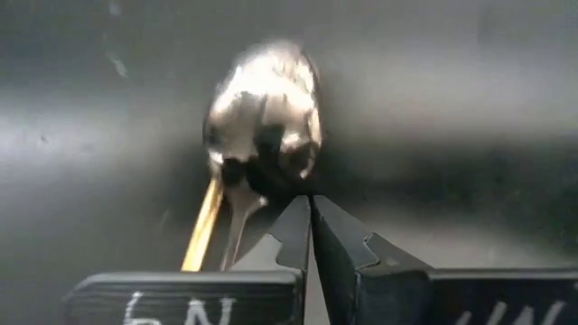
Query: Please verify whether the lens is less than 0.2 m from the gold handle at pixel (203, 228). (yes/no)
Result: yes
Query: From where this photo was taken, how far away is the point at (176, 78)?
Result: That's 0.103 m.
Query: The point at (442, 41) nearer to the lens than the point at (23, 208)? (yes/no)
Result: yes
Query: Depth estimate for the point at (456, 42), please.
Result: Somewhere near 0.094 m.
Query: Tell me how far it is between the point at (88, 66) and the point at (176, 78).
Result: The distance is about 0.032 m.
